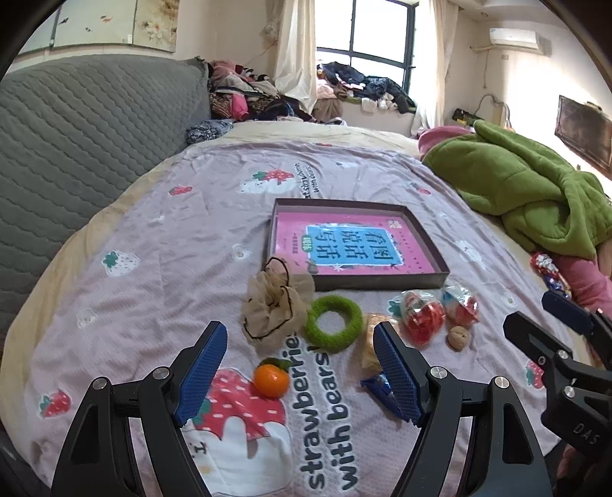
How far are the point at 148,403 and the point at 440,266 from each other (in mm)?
434

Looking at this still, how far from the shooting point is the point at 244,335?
271 millimetres

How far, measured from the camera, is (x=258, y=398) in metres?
0.214

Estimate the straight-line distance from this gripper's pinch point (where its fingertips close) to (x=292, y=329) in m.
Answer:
0.135

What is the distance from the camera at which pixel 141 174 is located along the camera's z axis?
0.718m

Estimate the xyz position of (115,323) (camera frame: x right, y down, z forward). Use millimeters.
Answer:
(-264, 86, 248)

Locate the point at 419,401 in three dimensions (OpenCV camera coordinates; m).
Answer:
(0.039, 0.046, 0.061)

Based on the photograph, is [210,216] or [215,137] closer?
[210,216]

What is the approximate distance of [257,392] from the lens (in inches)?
8.62

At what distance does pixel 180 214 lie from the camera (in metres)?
0.468

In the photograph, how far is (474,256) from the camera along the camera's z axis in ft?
1.385

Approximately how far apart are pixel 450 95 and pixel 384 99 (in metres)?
0.978

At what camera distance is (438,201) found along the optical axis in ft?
1.982

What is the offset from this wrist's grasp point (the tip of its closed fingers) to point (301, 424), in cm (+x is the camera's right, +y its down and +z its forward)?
(0.0, 12.4, 6.2)

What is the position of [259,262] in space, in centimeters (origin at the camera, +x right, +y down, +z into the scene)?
(-6.9, -0.1, 37.4)

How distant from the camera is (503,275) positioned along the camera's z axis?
0.364 m

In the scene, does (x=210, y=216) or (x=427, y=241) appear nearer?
(x=427, y=241)

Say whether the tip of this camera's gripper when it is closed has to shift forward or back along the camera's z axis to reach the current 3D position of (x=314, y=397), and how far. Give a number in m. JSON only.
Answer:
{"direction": "forward", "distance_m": 0.086}

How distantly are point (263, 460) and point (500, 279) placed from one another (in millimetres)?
505

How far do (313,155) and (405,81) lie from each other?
318.4 centimetres

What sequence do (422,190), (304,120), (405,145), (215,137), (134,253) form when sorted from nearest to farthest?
1. (134,253)
2. (422,190)
3. (215,137)
4. (405,145)
5. (304,120)

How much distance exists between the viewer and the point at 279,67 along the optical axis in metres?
1.805

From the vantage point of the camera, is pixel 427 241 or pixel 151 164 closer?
pixel 427 241

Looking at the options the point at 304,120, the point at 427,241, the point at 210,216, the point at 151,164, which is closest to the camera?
the point at 427,241

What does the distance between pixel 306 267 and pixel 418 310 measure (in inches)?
7.31

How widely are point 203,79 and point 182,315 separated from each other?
170.1 cm

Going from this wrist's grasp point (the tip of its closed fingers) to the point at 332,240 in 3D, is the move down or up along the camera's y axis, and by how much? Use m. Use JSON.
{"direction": "up", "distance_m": 0.076}
